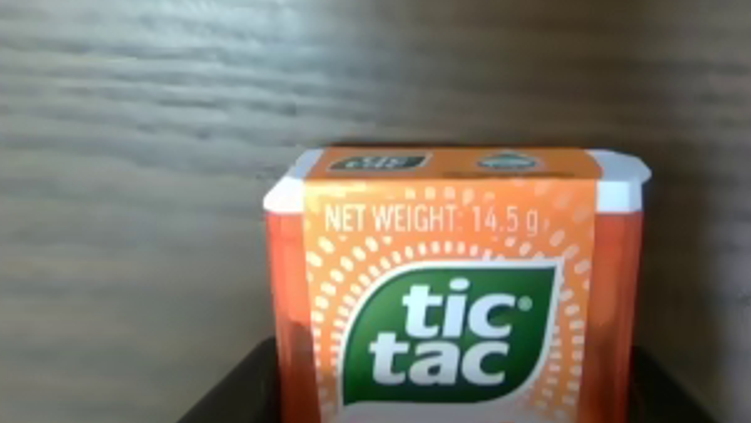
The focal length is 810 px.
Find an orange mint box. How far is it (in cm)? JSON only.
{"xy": [451, 255], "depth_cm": 7.4}
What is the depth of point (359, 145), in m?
0.099
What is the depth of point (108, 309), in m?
0.102
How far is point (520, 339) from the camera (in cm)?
7.5
